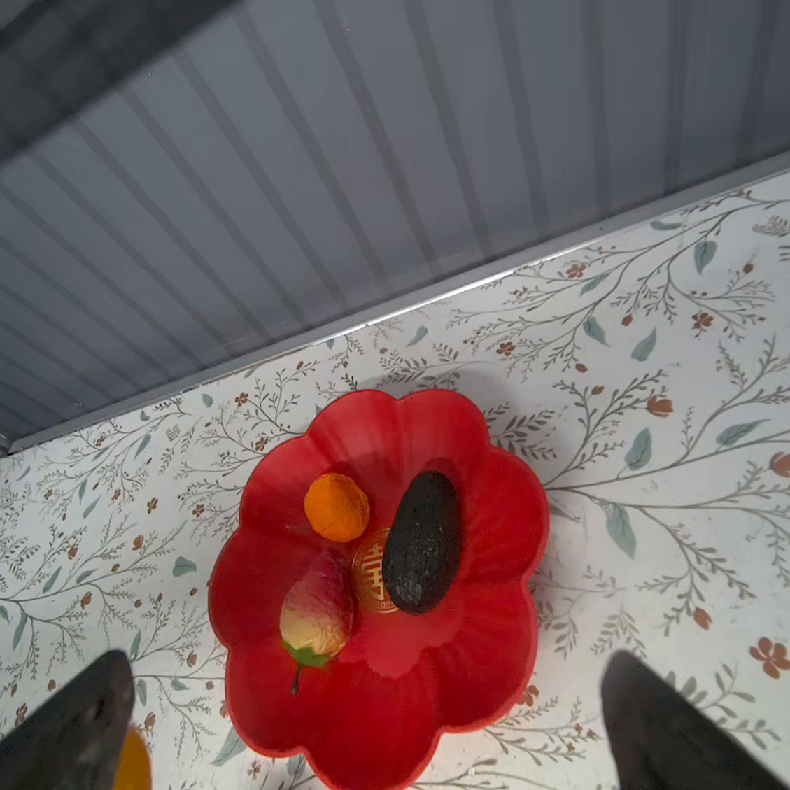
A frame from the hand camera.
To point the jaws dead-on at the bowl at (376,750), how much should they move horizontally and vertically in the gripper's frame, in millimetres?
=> right by 7 millimetres, down by 202 millimetres
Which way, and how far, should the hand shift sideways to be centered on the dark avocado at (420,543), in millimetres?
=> right by 36 millimetres
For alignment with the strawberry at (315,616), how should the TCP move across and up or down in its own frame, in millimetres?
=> left by 33 millimetres, down by 169 millimetres
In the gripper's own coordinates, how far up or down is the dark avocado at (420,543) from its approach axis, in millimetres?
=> down by 123 millimetres
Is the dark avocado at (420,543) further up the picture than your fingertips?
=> yes
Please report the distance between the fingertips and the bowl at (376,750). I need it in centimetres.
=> 23 centimetres
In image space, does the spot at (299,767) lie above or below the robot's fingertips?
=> below
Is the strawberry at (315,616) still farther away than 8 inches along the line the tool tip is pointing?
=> no
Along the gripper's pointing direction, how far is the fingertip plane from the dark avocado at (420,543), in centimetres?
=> 17 centimetres
